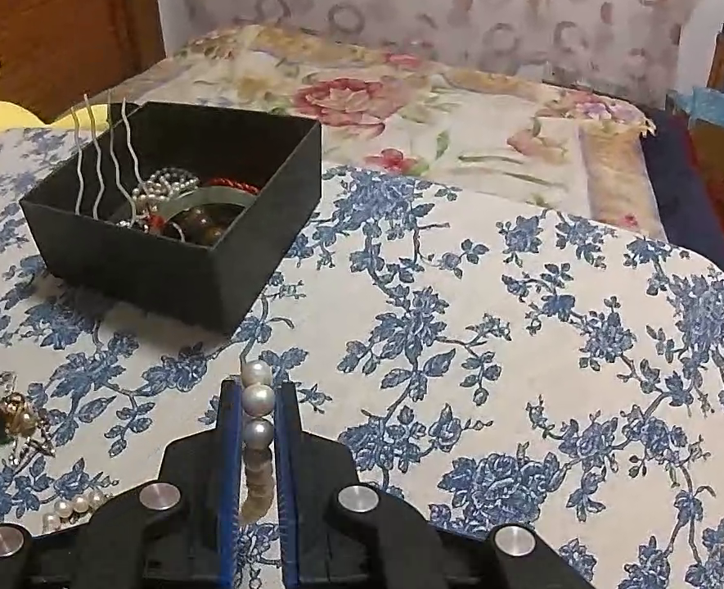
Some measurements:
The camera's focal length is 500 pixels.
Input: distance camera the spot at pixel (655, 210)
Measure in cm. Leave out the unit.
Output: 87.2
Input: If you measured from the camera, would the spot at pixel (514, 92) or the spot at pixel (99, 174) be closer?
Output: spot at pixel (99, 174)
Input: Nearer to camera: the spot at pixel (178, 390), or the spot at pixel (101, 82)?
Output: spot at pixel (178, 390)
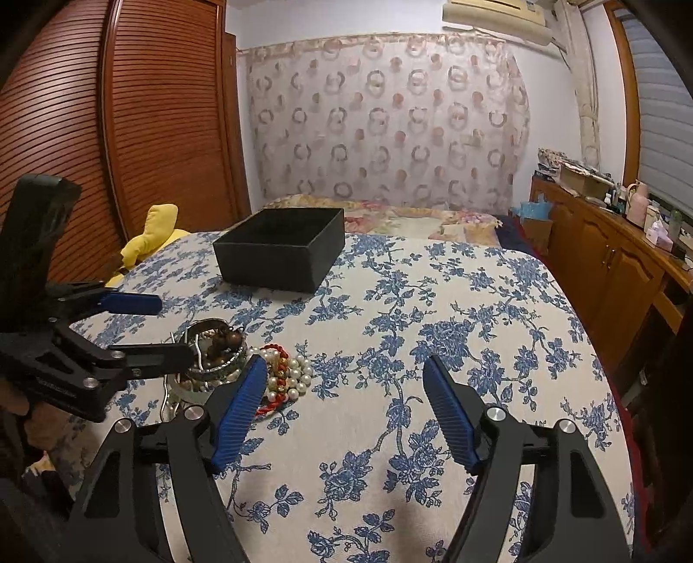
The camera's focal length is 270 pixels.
Input: distance camera the spot at pixel (309, 311)
Measure in cm. Leave out the unit.
Output: 26.5
Input: If you measured from the camera, would the spot at pixel (371, 193) or the spot at pixel (520, 218) be closer?
Output: spot at pixel (520, 218)
Input: Nearer to camera: the spot at pixel (484, 366), or the spot at pixel (115, 272)?
Output: spot at pixel (484, 366)
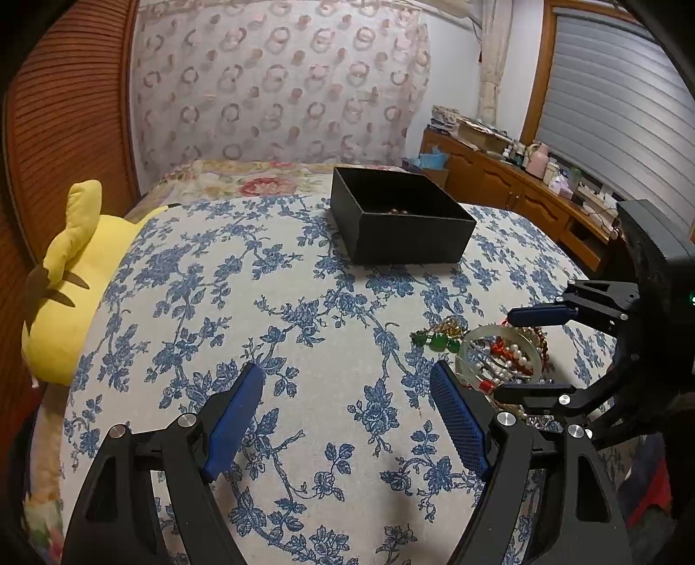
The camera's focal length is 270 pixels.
Input: distance camera the spot at pixel (200, 279)
Measure in cm. Leave out the unit.
Output: 21.6
Input: If you measured from the camera, would the spot at pixel (307, 469) or the spot at pixel (197, 422) be closer?
Output: spot at pixel (197, 422)
Input: Nearer to camera: the spot at pixel (469, 335), or the spot at pixel (351, 161)?
Output: spot at pixel (469, 335)
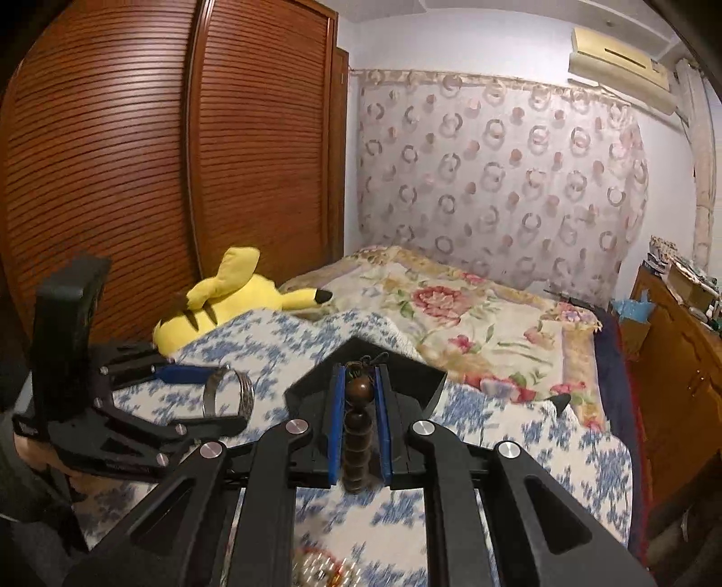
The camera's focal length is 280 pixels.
Input: distance camera the spot at pixel (571, 433)
Measure in cm. Leave out the unit.
Output: 25.0
Input: If you measured from the camera, would the spot at pixel (563, 305) or the spot at pixel (465, 218) be closer?
Output: spot at pixel (563, 305)
Input: Nearer to camera: the spot at pixel (516, 275), or the spot at pixel (425, 289)?
Output: spot at pixel (425, 289)
